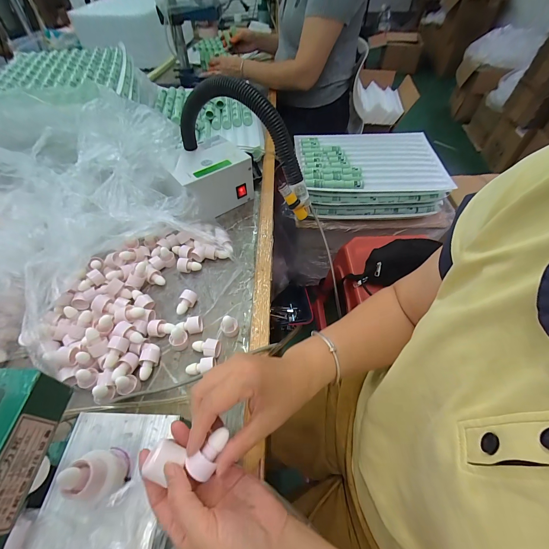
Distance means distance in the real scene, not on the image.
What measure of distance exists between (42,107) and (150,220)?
329 mm

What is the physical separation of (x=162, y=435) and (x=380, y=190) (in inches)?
31.24

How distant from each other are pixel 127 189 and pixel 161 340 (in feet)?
0.922

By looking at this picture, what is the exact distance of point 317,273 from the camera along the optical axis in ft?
3.496

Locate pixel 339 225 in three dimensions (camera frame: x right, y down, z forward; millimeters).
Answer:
(208, -159, 890)

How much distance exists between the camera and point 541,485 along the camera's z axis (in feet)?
0.460

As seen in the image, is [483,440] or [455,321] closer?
[483,440]

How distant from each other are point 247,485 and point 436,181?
90.1 centimetres

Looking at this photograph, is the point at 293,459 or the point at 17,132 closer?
the point at 293,459

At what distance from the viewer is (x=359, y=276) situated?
720mm

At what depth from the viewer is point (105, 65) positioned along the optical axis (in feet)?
2.428

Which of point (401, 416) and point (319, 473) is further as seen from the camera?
point (319, 473)

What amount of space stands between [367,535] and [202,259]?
1.524ft

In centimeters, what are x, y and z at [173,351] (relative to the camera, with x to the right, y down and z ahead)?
(-15.5, 11.8, 42.5)

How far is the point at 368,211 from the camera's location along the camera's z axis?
2.872 ft

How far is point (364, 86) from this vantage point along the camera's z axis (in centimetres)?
183.4

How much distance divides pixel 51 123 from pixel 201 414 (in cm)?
66.9

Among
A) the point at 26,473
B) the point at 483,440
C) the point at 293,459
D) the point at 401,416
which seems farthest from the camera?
the point at 293,459

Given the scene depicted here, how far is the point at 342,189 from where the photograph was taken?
0.805m

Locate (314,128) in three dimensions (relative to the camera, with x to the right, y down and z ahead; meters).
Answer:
(0.178, -0.660, 1.248)

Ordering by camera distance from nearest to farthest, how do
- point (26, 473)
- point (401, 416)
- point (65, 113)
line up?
point (26, 473), point (401, 416), point (65, 113)

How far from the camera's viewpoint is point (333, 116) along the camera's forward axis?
1190mm

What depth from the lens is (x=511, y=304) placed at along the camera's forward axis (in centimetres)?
17.7
